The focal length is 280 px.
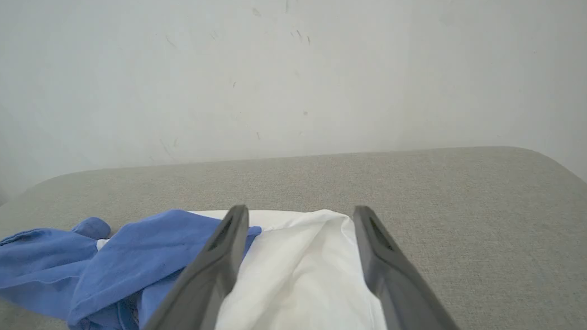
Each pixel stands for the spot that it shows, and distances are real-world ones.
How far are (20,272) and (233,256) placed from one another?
14.87 inches

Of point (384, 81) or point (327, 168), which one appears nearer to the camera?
point (327, 168)

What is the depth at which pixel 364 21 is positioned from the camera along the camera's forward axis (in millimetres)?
535

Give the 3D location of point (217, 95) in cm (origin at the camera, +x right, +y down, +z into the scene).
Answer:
(-17.8, -16.1, 65.9)

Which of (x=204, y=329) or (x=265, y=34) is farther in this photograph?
(x=265, y=34)

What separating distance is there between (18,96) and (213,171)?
65.9cm

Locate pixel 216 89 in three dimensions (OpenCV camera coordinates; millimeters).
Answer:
(-178, -173, 652)

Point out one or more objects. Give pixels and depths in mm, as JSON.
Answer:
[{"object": "white cloth", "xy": [293, 280], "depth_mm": 250}]

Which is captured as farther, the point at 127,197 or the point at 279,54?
the point at 279,54

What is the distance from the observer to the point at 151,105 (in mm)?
698

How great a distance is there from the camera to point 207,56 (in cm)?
61.5

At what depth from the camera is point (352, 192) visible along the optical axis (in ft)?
1.28

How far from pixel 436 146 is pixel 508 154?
18.9cm

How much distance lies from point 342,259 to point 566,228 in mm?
268

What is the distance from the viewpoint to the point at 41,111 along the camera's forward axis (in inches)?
29.72

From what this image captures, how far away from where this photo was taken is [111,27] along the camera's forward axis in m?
0.61

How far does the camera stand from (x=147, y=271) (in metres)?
0.23

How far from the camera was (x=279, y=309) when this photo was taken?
0.756 feet
